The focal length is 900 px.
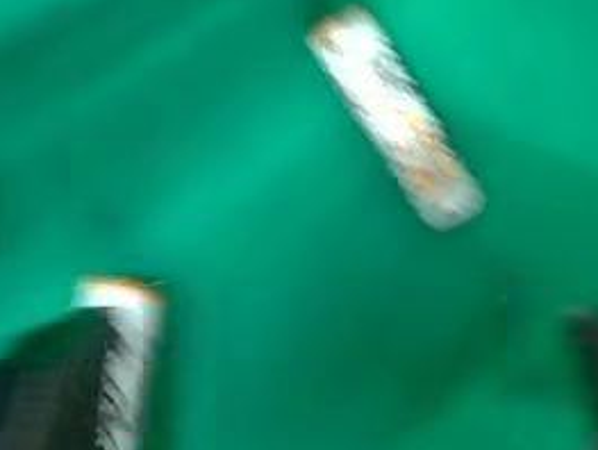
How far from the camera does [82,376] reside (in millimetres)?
81

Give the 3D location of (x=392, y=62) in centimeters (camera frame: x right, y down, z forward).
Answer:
(2.1, -3.7, 21.1)

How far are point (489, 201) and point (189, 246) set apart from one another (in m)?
0.075

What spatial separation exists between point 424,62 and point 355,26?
20 millimetres

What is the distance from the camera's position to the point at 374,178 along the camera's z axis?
21.9cm

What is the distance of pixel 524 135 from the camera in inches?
8.21

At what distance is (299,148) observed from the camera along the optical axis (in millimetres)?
212

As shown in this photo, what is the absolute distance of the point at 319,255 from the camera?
0.212 metres

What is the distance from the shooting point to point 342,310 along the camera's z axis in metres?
0.213

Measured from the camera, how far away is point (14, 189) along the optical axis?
7.07 inches

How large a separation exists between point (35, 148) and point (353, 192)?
0.251 feet

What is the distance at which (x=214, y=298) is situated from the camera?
201mm

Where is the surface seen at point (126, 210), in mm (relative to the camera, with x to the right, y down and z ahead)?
(-38, -3, 193)

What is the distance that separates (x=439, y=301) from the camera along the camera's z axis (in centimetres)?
22.3

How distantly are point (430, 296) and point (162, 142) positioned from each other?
76mm

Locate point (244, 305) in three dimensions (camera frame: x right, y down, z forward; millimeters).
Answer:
(-13, 18, 204)
